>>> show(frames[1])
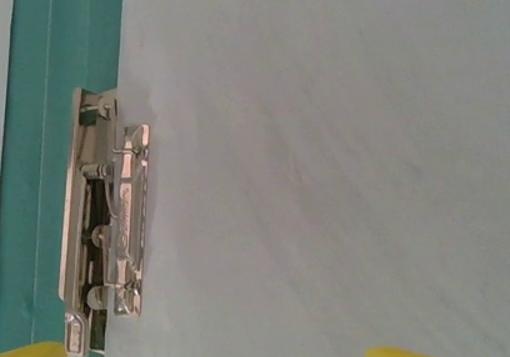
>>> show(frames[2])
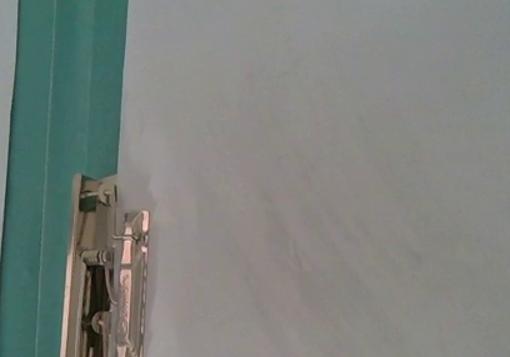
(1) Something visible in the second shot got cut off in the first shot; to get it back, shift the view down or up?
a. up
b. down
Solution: a
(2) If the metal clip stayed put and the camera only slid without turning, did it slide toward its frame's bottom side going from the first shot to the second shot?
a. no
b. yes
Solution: a
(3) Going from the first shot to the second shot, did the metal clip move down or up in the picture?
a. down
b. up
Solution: a
